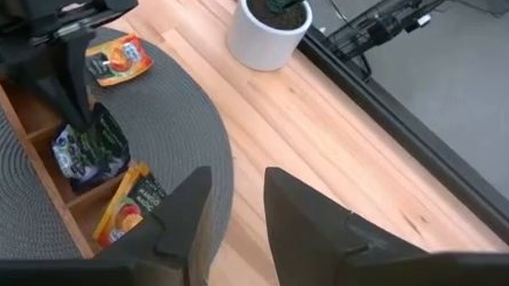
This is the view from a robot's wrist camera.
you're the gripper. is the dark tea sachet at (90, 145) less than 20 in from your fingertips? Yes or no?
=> yes
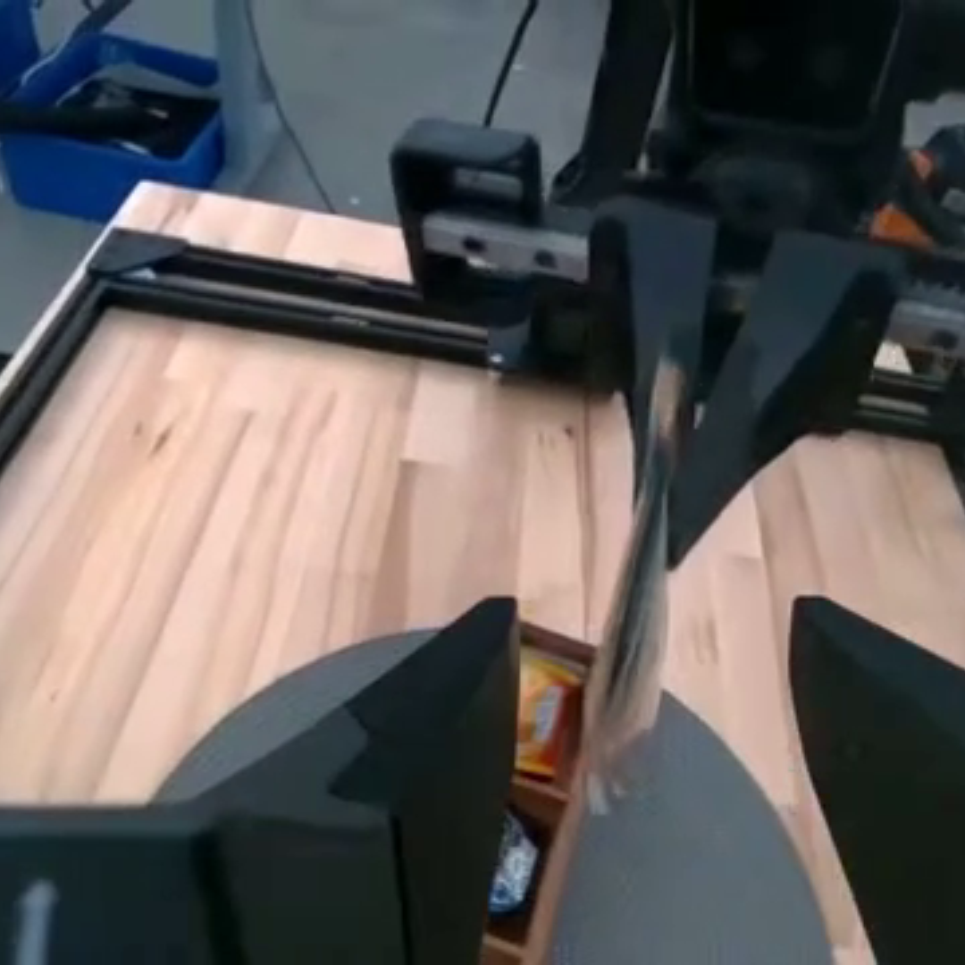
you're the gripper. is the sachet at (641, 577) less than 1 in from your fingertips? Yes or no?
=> no
